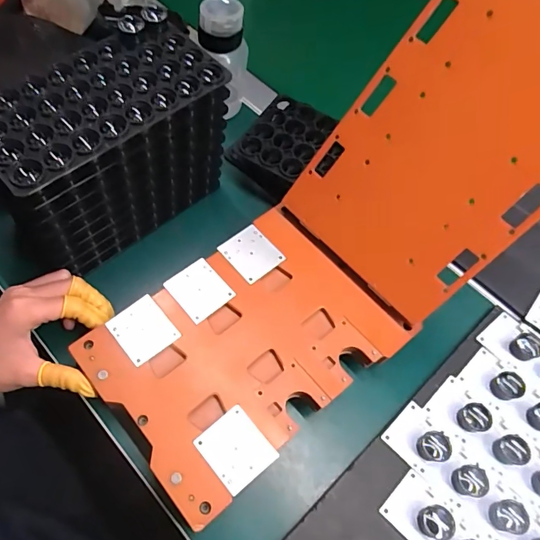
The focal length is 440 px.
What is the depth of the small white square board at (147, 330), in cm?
36.5
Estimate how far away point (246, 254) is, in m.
0.40
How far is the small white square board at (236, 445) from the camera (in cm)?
32.6
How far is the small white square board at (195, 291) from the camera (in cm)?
38.2
